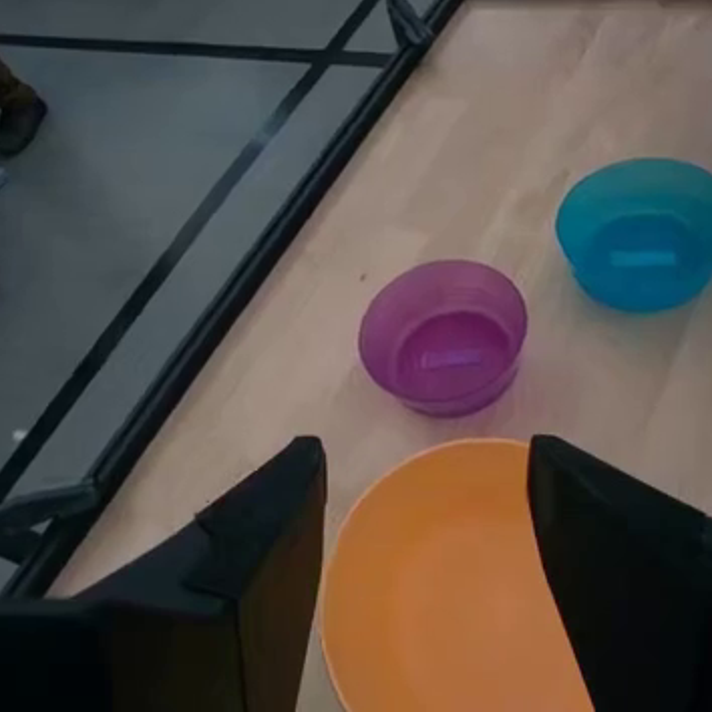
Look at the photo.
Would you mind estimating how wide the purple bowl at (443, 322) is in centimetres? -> 11.3
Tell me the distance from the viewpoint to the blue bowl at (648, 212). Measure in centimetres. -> 50.0
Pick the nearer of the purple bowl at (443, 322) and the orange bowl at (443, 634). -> orange bowl
